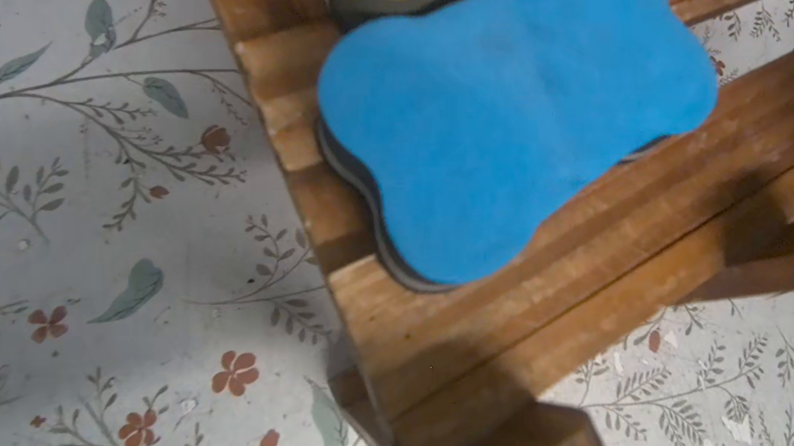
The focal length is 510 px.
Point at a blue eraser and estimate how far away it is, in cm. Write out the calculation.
Location: (484, 101)
Opposite edges: (459, 1), (569, 199)
Size in pixels = sqrt((569 - 459)**2 + (199 - 1)**2) = 227 px
Real size ~ 3.6 cm
Depth = focal length * real size / size in pixels = 510 * 3.6 / 227 = 8.1 cm
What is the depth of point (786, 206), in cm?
10.9
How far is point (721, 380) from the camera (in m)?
0.274
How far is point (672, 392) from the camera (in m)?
0.262
